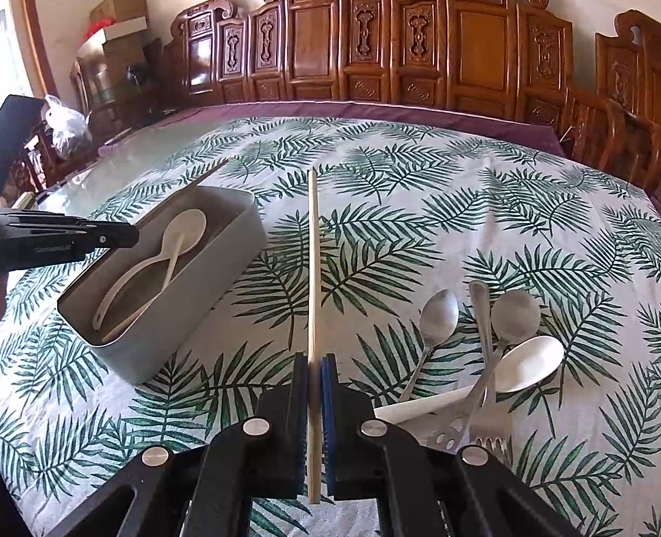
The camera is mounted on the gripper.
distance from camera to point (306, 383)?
Roughly 3.9 in from the viewpoint.
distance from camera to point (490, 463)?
Roughly 2.4 in from the viewpoint.
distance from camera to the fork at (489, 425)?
Roughly 6.7 in from the viewpoint.
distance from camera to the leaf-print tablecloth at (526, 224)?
Roughly 12.6 in from the viewpoint.
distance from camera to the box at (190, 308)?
Roughly 9.5 in from the viewpoint.
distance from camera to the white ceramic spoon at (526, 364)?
Roughly 7.4 in from the viewpoint.
